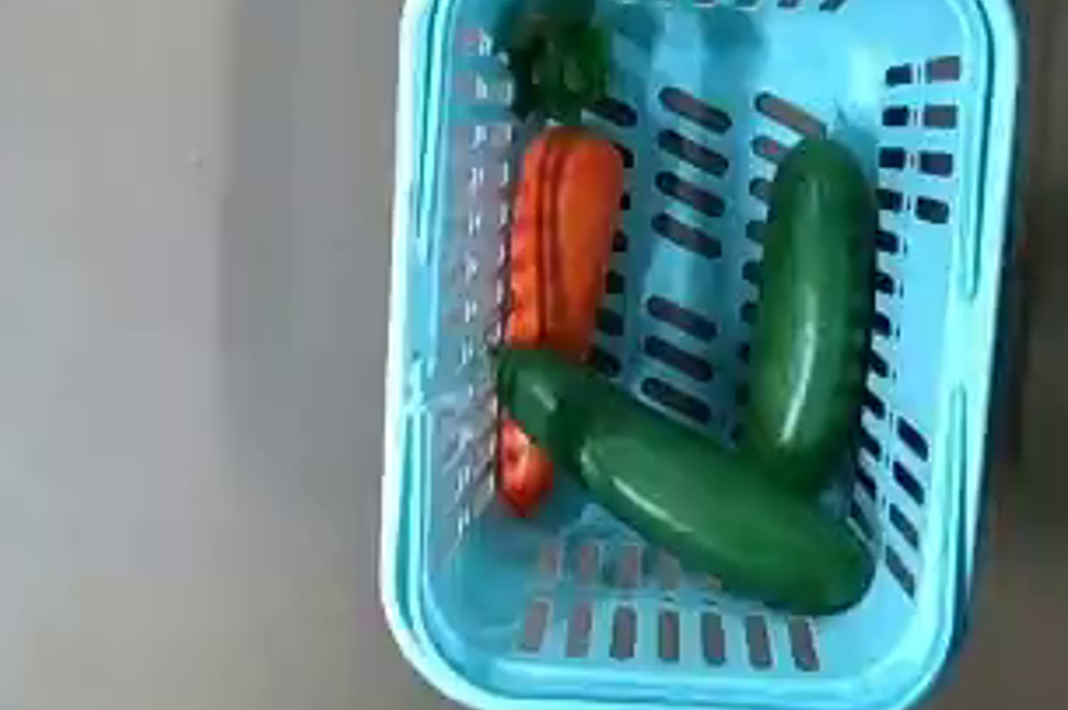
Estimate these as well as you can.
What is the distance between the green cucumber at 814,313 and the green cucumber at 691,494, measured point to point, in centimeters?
9.2 cm.
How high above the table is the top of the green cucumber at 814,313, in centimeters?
4.7 cm.
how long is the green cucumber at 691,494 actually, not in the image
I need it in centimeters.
16.6 cm.
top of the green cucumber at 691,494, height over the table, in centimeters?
9.1 cm.
